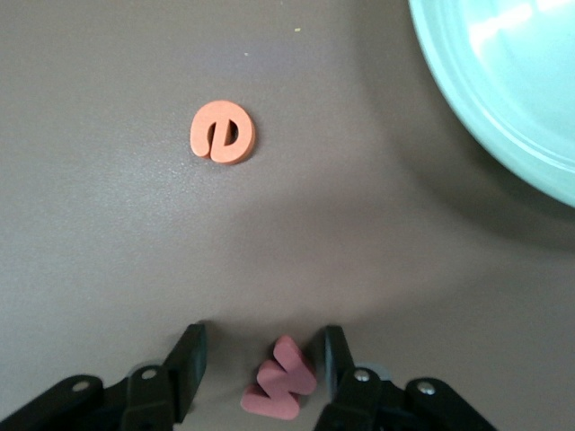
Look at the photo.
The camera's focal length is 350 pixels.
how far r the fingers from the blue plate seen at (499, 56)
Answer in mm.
155 mm.

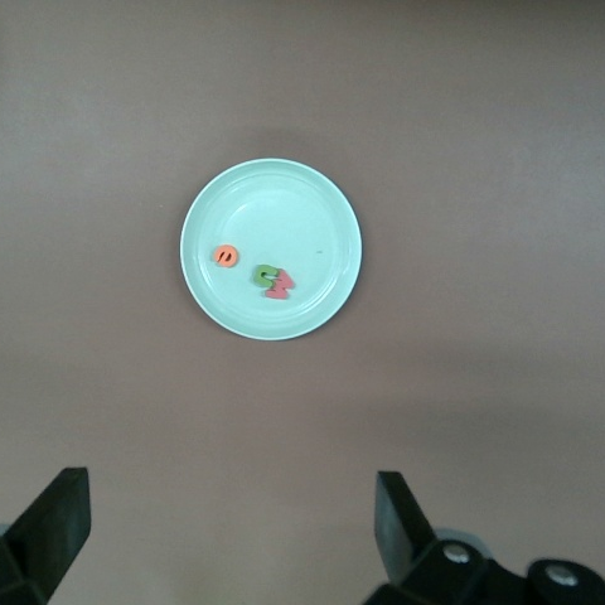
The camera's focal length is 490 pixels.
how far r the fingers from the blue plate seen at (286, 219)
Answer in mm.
415 mm.

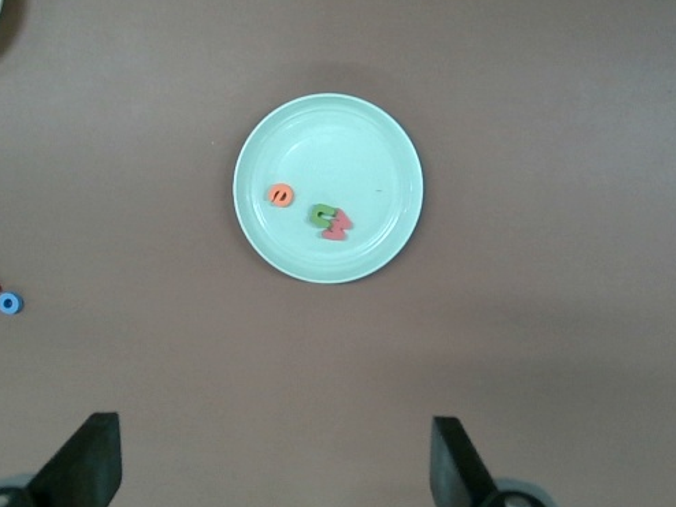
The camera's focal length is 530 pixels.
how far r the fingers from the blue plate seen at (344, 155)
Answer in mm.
432 mm.

